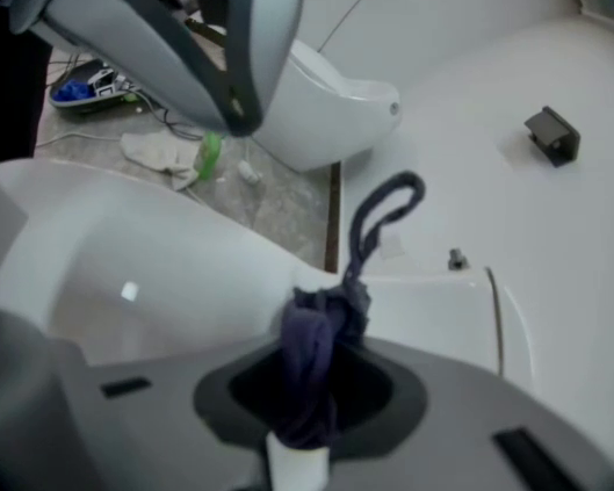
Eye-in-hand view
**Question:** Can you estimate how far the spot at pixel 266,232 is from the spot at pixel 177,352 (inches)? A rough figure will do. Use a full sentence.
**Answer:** Taking depth into account, the spot at pixel 177,352 and the spot at pixel 266,232 are 25 inches apart.

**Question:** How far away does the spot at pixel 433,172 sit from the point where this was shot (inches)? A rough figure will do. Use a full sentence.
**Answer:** The estimated depth of the spot at pixel 433,172 from the camera is 23 inches.

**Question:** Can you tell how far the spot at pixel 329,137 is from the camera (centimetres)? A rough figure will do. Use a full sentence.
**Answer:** The depth of the spot at pixel 329,137 is 67 centimetres.

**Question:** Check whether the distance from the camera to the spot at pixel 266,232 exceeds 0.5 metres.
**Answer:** Yes

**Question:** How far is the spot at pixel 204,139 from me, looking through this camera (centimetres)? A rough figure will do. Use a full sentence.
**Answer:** The camera sees the spot at pixel 204,139 at a depth of 45 centimetres.

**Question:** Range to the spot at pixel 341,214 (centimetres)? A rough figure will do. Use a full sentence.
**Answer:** Looking through the camera, the spot at pixel 341,214 is about 92 centimetres away.

